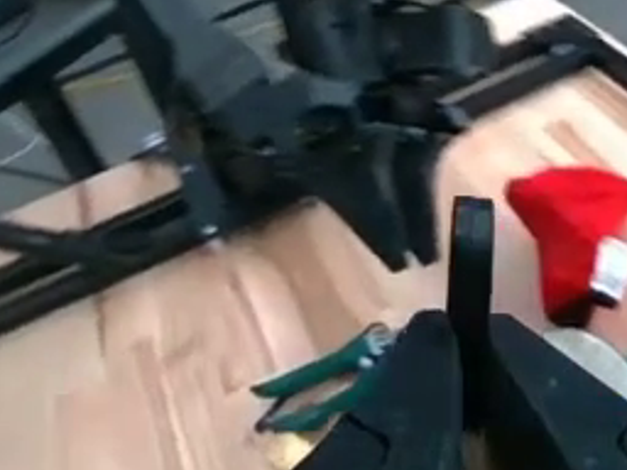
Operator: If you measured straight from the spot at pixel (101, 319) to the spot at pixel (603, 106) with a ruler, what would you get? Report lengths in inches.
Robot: My estimate is 20.0 in.
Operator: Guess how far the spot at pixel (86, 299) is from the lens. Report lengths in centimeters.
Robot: It's roughly 75.4 cm from the lens.
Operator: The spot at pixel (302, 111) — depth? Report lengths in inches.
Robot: 15.0 in from the camera.
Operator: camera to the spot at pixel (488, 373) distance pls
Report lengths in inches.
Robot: It's roughly 3.5 in from the lens.
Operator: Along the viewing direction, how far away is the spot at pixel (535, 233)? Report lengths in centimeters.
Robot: The depth is 59.9 cm.
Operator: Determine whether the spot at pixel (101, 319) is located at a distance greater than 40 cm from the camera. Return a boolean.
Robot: true
